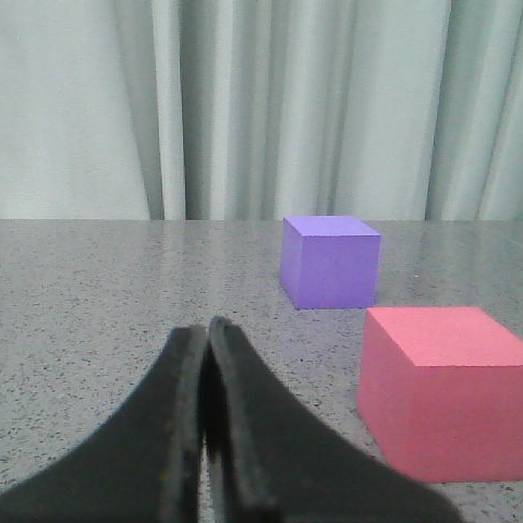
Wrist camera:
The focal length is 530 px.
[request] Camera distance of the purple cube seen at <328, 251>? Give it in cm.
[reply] 40.4 centimeters
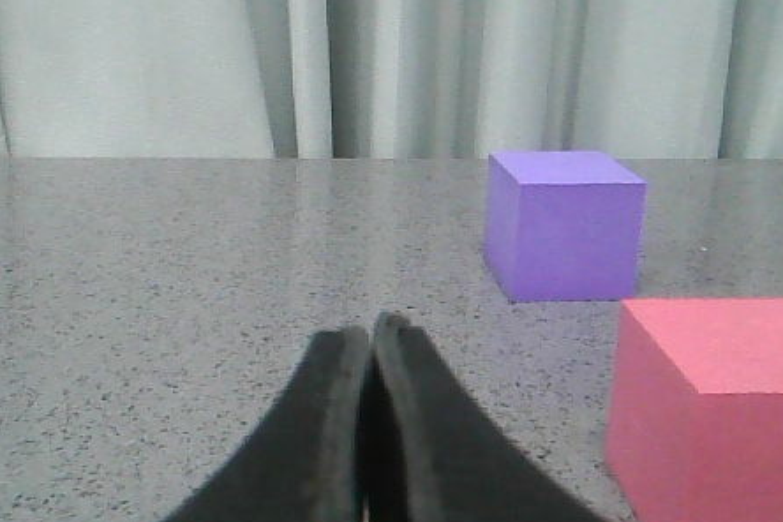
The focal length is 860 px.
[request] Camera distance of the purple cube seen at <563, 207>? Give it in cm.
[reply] 40.5 centimeters
